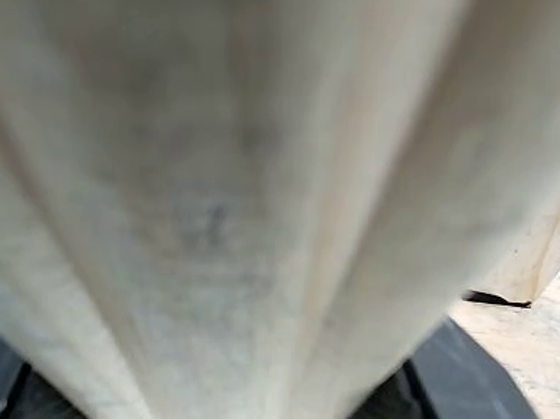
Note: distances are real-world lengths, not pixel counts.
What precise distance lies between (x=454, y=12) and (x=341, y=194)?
0.017m

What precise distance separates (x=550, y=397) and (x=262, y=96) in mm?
186

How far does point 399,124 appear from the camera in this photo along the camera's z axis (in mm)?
39

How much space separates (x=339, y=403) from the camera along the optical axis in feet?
0.225

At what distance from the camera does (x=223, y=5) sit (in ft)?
0.102

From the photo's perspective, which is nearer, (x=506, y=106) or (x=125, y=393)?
(x=506, y=106)

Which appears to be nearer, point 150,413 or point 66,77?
point 66,77

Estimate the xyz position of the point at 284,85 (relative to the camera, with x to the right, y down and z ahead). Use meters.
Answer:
(0.000, -0.010, 0.035)

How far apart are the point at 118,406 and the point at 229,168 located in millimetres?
45

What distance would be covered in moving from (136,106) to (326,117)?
0.050ft

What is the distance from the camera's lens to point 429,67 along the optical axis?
0.037 metres

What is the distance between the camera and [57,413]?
61mm

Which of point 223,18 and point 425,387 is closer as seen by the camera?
point 223,18

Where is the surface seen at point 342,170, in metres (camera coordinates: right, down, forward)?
(0.006, -0.003, 0.041)

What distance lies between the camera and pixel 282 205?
4.1cm

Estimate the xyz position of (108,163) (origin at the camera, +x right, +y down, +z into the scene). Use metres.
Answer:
(-0.015, -0.004, 0.036)

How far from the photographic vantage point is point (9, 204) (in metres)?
0.038

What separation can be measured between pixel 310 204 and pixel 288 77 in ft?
0.041

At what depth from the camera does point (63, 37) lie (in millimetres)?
31

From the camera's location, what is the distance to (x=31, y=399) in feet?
0.184
